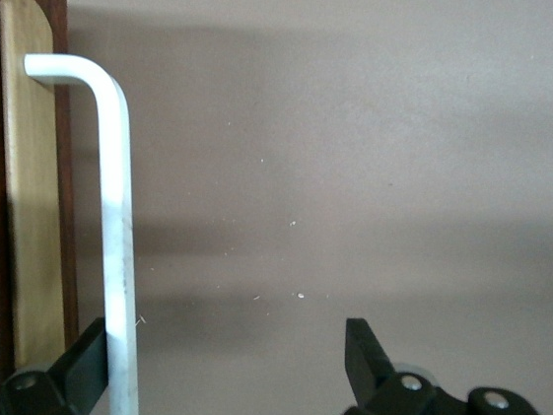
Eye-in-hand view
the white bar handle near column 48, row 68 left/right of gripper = left
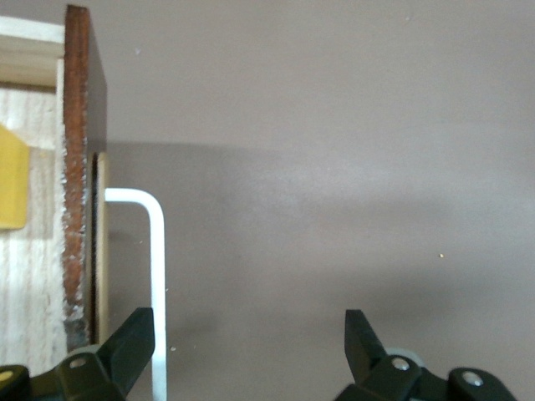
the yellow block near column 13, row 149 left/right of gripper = left
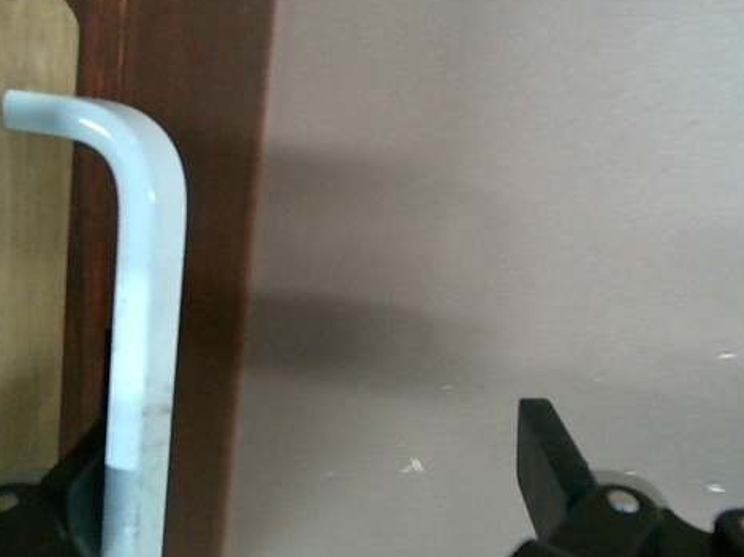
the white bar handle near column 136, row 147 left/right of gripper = left
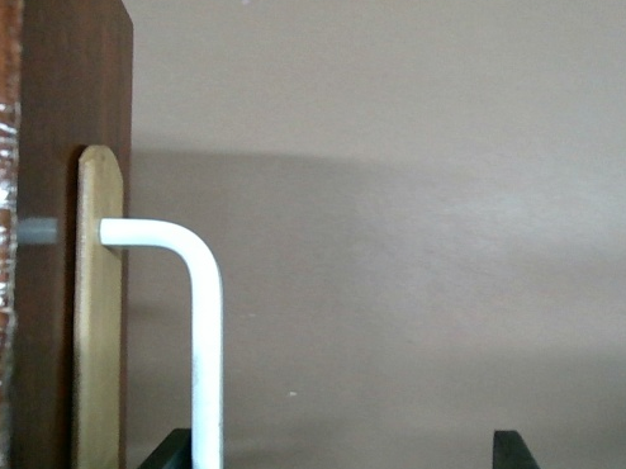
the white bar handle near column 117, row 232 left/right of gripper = left
